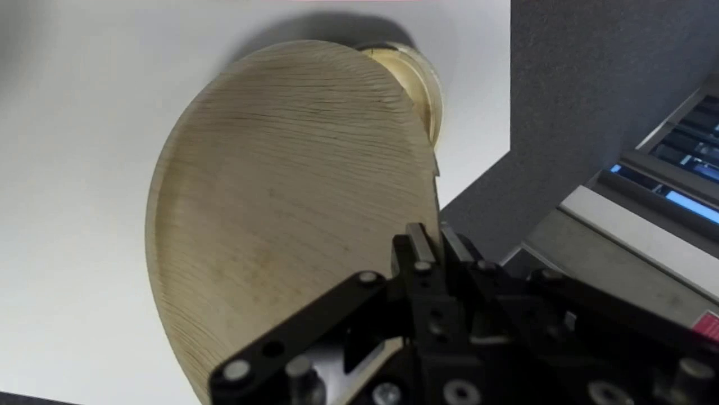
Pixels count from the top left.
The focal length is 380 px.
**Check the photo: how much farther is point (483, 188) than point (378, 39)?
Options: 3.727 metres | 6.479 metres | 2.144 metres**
2.144 metres

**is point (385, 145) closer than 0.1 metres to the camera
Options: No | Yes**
No

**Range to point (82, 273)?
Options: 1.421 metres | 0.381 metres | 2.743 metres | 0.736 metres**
0.381 metres

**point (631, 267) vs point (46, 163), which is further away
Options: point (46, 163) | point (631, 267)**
point (631, 267)

